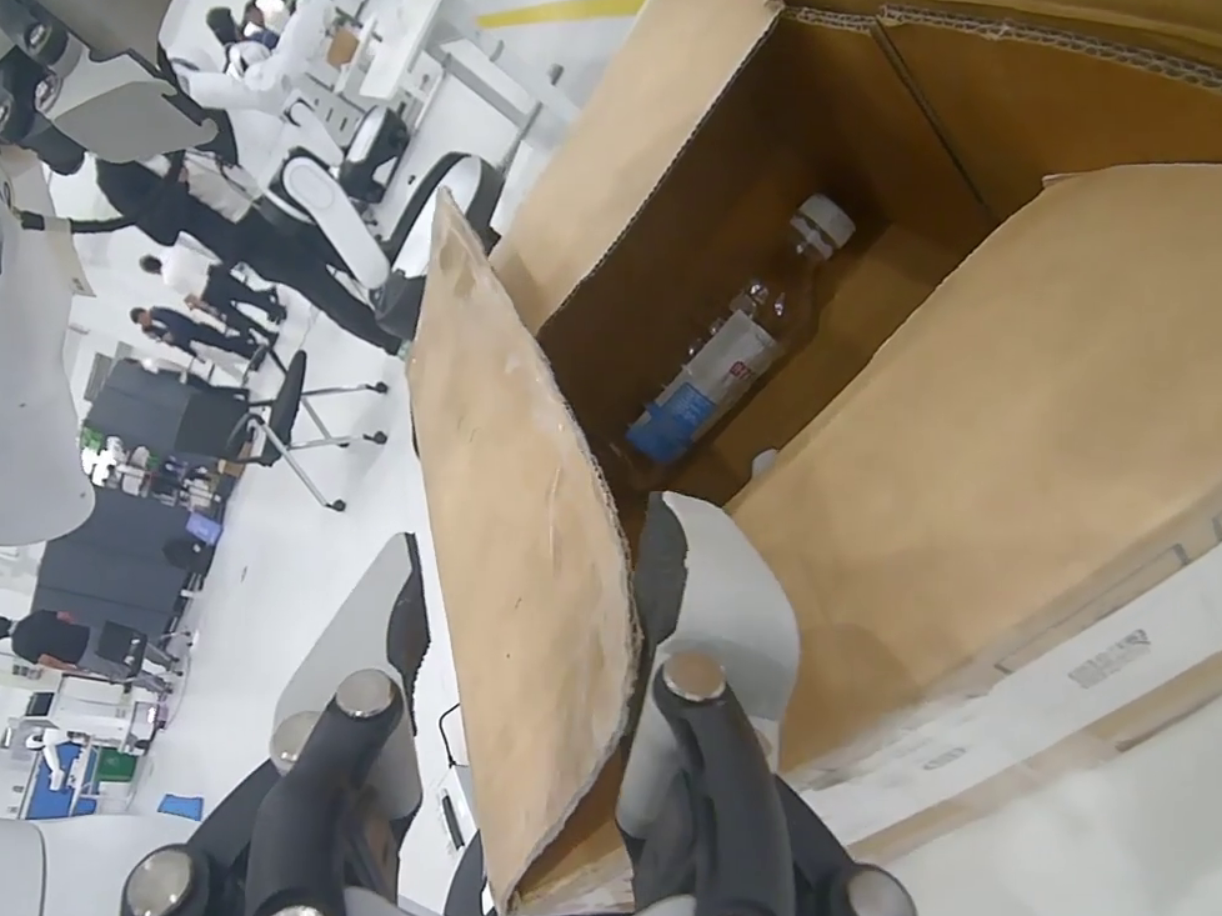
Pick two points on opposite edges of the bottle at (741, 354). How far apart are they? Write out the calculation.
Real size ~ 15.1 cm
Endpoints: (657, 464), (847, 217)
Apparent size = sqrt((847 - 657)**2 + (464 - 217)**2) = 312 px
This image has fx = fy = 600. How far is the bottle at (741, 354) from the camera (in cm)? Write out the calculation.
Depth = focal length * real size / apparent size = 600 * 15.1 / 312 = 29.0 cm
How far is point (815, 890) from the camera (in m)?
0.068
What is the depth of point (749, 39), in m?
0.180
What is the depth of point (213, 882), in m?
0.066
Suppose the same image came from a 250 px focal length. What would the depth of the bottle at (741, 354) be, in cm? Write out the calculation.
Depth = focal length * real size / apparent size = 250 * 15.1 / 312 = 12.1 cm
